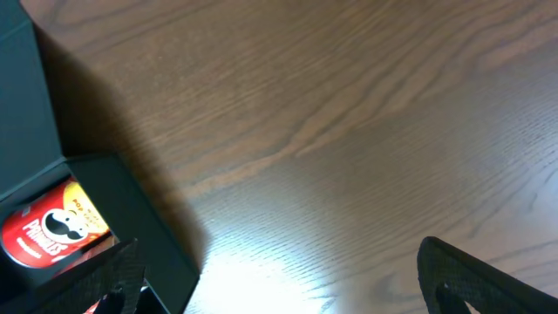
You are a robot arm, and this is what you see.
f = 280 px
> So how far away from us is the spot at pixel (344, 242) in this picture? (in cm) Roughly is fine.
34 centimetres.
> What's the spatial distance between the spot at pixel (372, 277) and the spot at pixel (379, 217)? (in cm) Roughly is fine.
8 centimetres.
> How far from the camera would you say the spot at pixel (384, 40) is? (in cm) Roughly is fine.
31 centimetres.
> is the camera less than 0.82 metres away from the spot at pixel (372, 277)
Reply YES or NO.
YES.
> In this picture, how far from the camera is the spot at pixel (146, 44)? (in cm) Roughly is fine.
31 centimetres.
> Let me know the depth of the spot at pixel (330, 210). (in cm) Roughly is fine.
34 centimetres.
